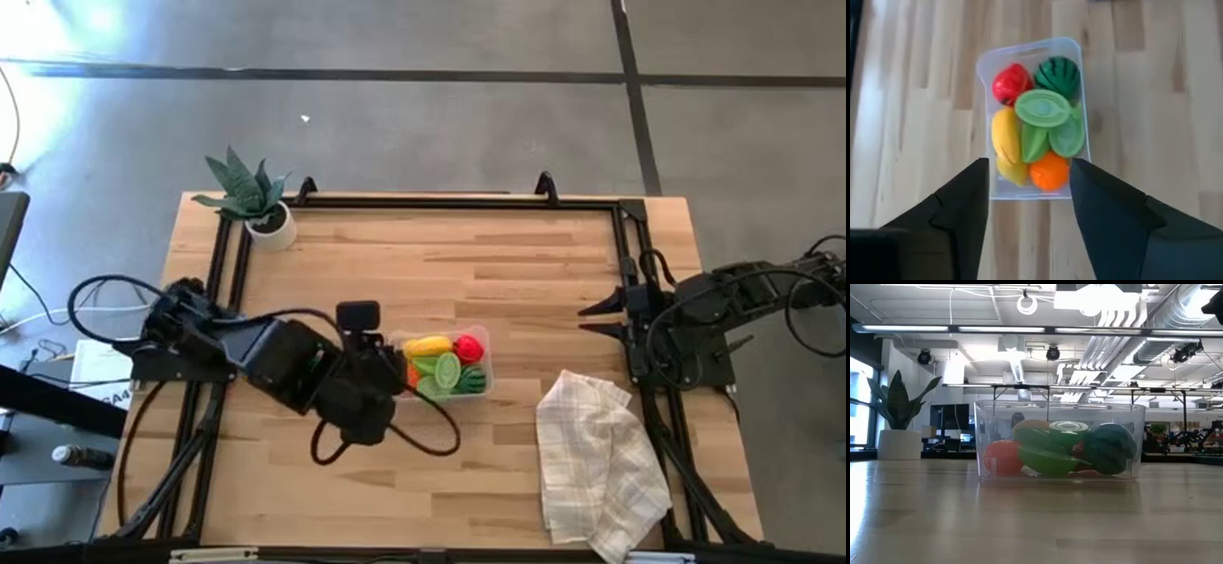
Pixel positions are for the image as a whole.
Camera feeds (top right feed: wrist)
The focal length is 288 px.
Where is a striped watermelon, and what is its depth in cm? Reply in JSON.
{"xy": [1057, 74], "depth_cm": 37.1}
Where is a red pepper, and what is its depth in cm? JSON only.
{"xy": [1011, 83], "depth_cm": 40.3}
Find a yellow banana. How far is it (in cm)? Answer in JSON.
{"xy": [1005, 142], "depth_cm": 38.1}
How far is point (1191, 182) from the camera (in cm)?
35.3
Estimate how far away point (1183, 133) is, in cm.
36.6
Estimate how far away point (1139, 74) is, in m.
0.397
